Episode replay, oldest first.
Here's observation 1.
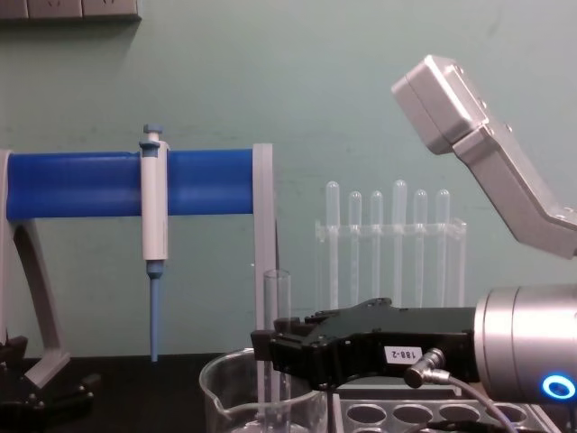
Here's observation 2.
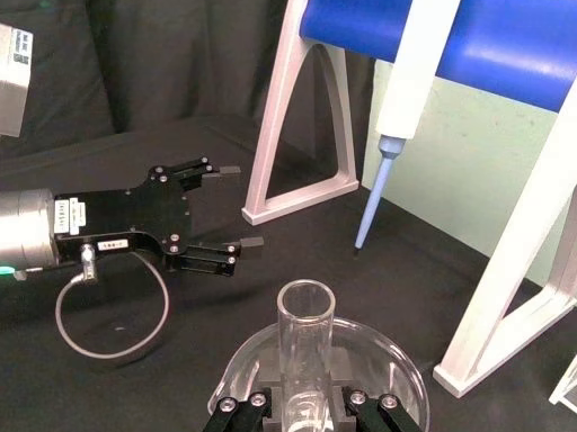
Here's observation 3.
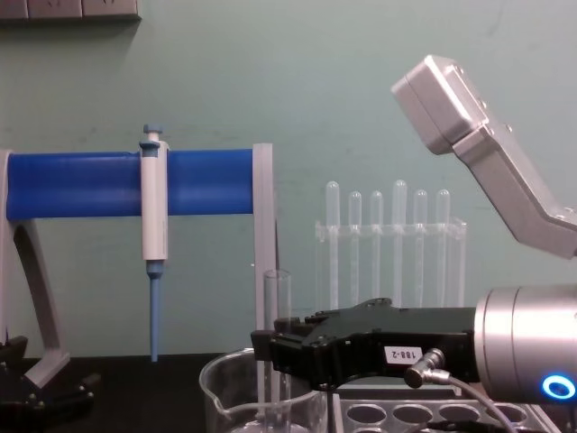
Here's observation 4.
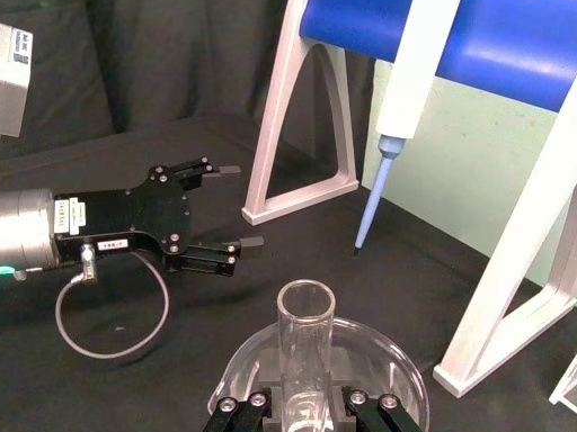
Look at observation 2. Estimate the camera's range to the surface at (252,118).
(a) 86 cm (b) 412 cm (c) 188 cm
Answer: (a) 86 cm
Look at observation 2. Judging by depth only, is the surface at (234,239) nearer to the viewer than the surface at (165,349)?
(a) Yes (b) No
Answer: (b) No
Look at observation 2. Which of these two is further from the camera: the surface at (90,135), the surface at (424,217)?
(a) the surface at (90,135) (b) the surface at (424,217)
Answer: (b) the surface at (424,217)
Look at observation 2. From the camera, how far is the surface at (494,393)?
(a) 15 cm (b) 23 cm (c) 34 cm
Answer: (c) 34 cm
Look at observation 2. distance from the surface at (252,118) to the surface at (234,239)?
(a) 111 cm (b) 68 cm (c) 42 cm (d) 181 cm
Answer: (c) 42 cm
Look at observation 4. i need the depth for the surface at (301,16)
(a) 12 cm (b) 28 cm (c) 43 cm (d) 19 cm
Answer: (c) 43 cm
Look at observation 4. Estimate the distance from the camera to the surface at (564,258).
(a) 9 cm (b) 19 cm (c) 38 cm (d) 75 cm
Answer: (c) 38 cm
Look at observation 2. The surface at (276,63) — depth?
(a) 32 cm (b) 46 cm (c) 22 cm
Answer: (b) 46 cm
